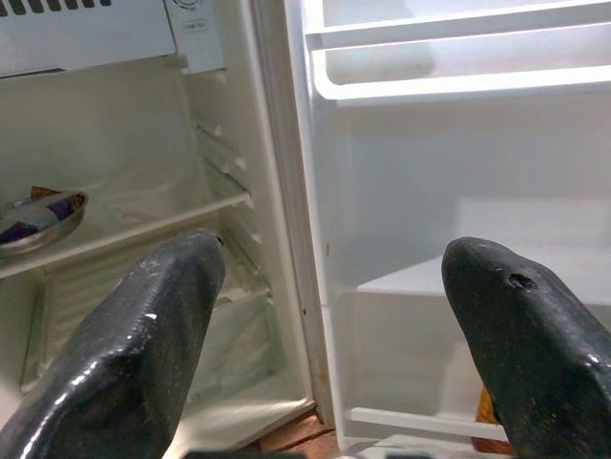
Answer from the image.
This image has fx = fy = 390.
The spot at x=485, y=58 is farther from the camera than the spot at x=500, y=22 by 4.0 centimeters.
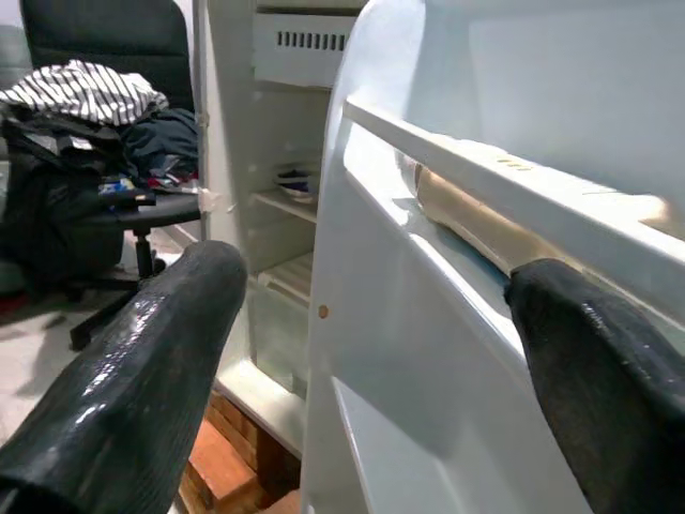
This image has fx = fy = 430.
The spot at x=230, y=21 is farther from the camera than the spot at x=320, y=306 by 25.0 centimeters.
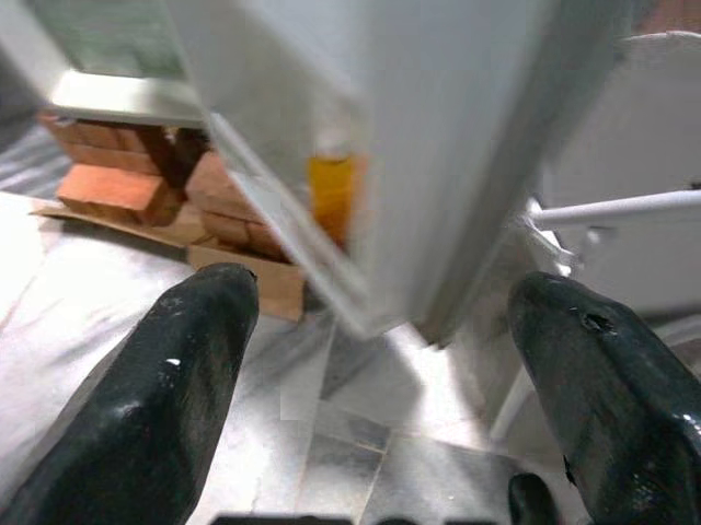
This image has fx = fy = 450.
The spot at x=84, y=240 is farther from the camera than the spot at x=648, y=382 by 88.2 centimeters.
